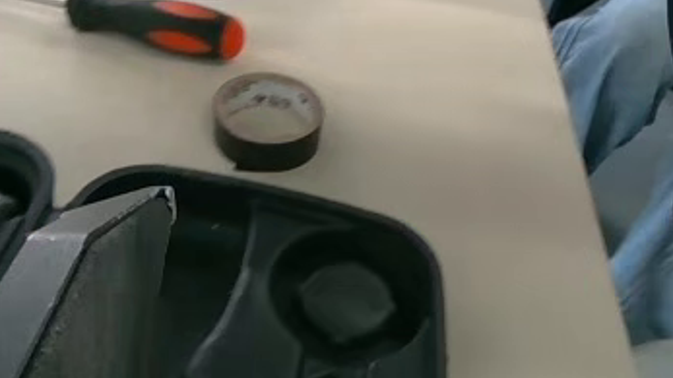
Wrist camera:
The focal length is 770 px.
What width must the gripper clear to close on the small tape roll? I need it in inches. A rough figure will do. 2 inches
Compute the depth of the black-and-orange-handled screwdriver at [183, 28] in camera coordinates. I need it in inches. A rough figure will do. 15 inches
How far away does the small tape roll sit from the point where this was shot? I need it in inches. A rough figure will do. 14 inches
